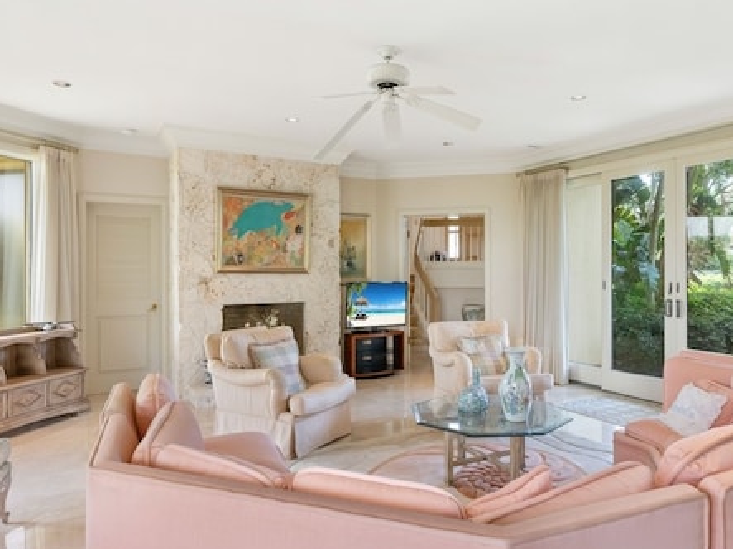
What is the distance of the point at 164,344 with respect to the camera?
647cm

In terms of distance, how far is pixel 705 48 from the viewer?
3319 millimetres

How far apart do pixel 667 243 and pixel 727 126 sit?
117cm

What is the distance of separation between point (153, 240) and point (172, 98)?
2.22 meters

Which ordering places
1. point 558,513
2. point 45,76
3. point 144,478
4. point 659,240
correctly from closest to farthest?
point 558,513 → point 144,478 → point 45,76 → point 659,240

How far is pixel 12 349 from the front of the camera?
511 centimetres

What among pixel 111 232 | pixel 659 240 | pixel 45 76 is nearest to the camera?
pixel 45 76

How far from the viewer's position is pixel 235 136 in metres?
5.87

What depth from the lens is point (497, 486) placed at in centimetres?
329

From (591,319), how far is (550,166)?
1.86 metres

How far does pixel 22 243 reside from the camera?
559cm

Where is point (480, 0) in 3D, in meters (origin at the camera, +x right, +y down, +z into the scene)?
(0.59, -1.40, 2.81)

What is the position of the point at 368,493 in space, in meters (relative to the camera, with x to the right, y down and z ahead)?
(0.01, 0.55, 1.38)

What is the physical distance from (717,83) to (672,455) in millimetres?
3553

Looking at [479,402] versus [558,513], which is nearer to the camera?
[558,513]

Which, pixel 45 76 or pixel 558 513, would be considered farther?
pixel 45 76

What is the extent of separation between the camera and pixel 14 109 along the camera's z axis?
16.9 feet

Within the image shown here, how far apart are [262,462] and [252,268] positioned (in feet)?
11.9

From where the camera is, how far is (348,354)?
6988 millimetres

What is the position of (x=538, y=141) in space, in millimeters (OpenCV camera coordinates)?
(1884, -1447, 5879)

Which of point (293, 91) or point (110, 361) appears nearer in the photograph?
point (293, 91)

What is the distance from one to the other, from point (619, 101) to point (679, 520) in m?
4.02

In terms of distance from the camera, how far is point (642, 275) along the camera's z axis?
5429mm
